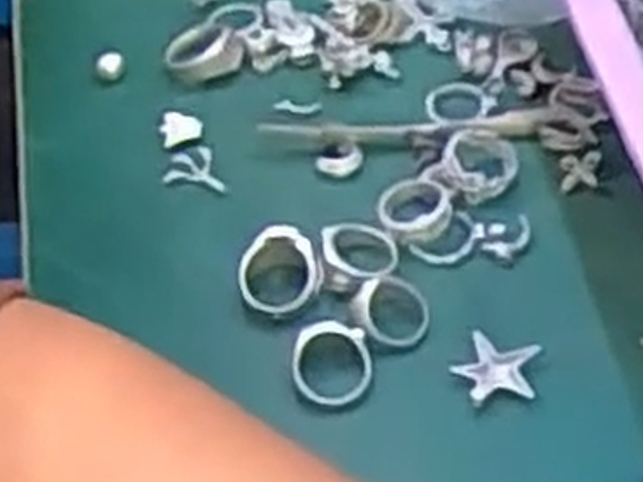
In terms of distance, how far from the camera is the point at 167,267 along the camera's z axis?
1.395 ft

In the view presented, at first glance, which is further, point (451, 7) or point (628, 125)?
point (451, 7)

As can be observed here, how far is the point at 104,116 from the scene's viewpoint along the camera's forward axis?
1.593 feet

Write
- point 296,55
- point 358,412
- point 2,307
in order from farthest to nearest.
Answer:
point 296,55, point 358,412, point 2,307

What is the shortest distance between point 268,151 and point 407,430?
4.72 inches

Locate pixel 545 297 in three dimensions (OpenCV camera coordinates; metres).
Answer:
(0.067, 0.017, 0.412)

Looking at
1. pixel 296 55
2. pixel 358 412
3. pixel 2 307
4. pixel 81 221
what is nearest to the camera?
pixel 2 307

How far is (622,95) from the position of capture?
13.95 inches

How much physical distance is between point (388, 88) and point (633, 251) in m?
0.107

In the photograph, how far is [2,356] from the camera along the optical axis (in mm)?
325

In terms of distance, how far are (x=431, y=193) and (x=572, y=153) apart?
0.162ft

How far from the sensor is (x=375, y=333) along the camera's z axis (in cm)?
40.3

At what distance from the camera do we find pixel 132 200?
453 millimetres

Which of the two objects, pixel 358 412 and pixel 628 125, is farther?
pixel 358 412

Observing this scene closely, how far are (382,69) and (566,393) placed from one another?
0.488ft

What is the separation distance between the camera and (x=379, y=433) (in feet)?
1.265

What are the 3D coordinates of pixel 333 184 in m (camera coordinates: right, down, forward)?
(0.004, -0.018, 0.452)

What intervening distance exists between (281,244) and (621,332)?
0.339 feet

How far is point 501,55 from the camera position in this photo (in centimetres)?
48.2

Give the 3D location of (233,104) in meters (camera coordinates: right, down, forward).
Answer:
(-0.030, -0.047, 0.478)

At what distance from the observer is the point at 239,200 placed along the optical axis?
0.448m

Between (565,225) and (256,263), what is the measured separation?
0.329ft
